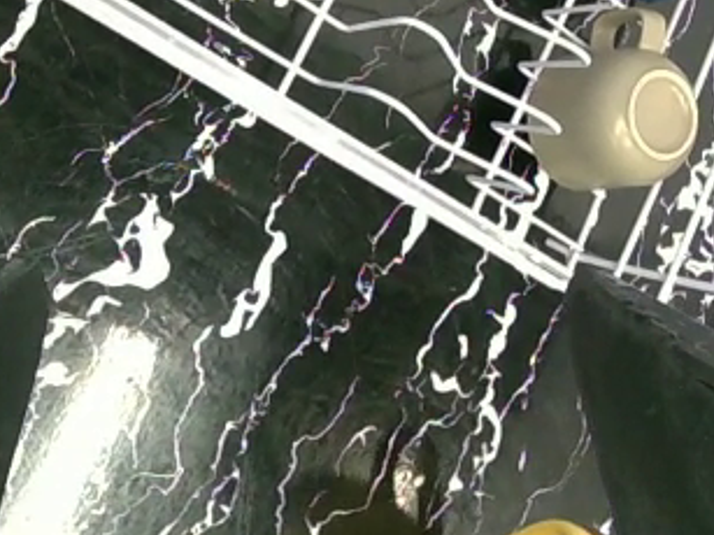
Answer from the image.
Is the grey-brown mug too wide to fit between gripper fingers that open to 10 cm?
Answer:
no
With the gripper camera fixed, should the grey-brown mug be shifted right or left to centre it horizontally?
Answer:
left
